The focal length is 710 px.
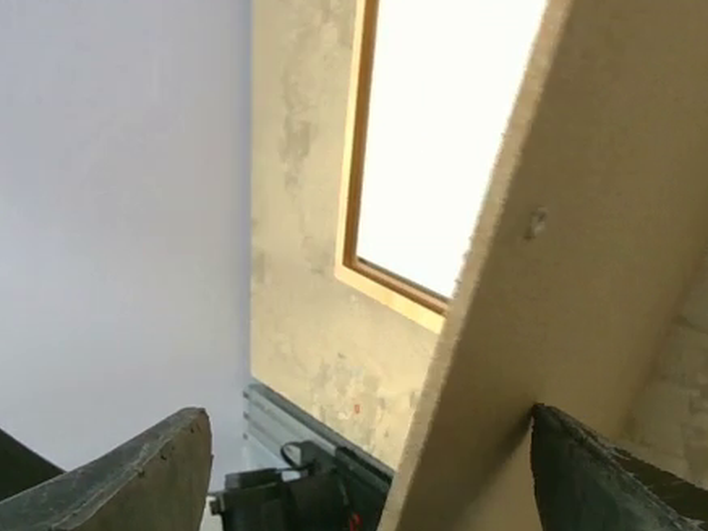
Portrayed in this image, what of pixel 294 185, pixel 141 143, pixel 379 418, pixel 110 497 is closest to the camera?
pixel 110 497

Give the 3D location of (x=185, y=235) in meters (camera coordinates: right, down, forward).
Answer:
(-0.212, -0.037, 0.897)

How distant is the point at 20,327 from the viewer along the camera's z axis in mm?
819

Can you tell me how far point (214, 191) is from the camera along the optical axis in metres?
0.909

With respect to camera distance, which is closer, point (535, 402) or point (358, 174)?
point (535, 402)

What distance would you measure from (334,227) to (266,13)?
31.1 cm

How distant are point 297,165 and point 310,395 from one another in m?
0.255

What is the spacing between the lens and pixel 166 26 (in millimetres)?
864

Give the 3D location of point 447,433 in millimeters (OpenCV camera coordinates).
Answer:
(16, 28, 116)

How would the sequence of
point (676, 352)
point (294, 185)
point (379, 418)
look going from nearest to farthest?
point (676, 352), point (379, 418), point (294, 185)

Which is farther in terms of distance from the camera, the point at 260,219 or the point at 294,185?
the point at 260,219

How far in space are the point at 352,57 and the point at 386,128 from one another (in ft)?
0.318

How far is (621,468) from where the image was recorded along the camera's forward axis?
0.100 metres

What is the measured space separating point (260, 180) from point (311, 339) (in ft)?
0.765

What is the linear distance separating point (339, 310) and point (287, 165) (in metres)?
0.198

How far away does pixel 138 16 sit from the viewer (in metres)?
0.849

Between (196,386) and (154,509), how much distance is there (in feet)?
2.766

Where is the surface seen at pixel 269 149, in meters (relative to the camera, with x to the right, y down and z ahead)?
(-0.101, -0.139, 0.863)

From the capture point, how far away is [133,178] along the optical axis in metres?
0.862

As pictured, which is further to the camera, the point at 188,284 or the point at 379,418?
the point at 188,284

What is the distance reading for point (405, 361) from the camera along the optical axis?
0.597 metres

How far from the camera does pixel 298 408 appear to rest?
82.0 centimetres

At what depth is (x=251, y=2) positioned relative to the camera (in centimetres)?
89.9
